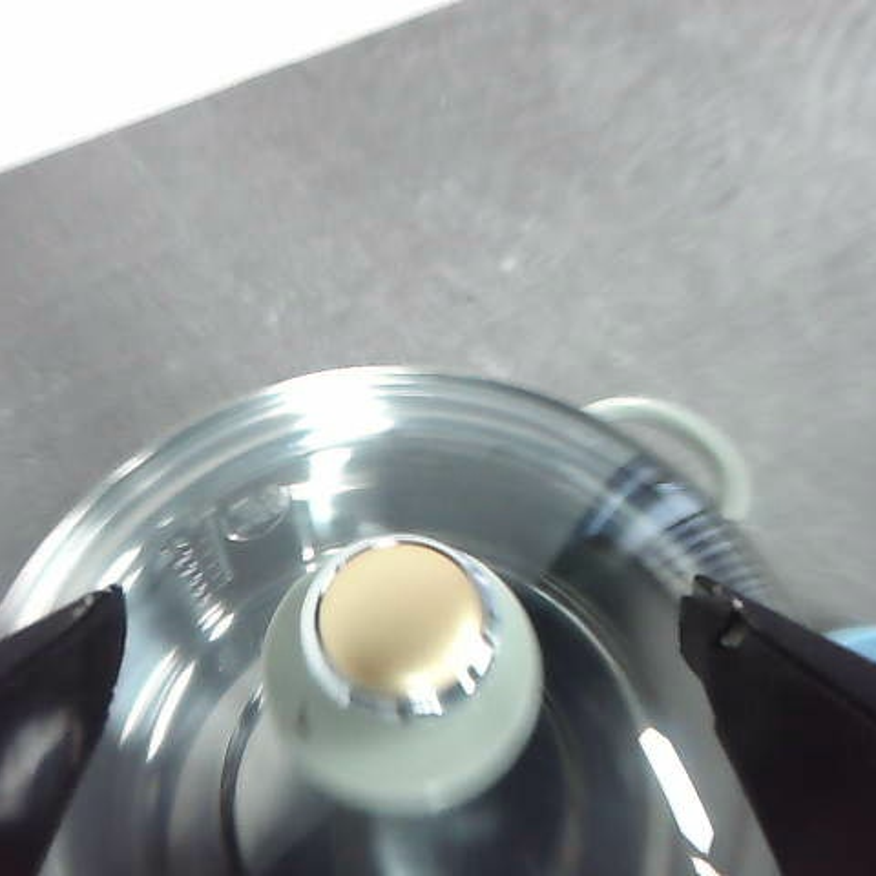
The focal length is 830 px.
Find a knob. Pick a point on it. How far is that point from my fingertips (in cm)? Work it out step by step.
Where the fingertips would meet: at (407, 606), depth ≈ 13.3 cm
Knob: at (402, 668), depth ≈ 18.4 cm
Ahead = object depth - fingertip depth = 18.4 - 13.3 = 5.1 cm
Right of the fingertips ≈ -0.1 cm
Down from the fingertips ≈ 2.4 cm
Straight-line distance = sqrt(ahead^2 + right^2 + down^2) = sqrt(5.1^2 + (-0.1)^2 + 2.4^2) = 5.6 cm
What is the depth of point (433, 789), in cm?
19.3
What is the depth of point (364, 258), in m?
0.533
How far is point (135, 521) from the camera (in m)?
0.270
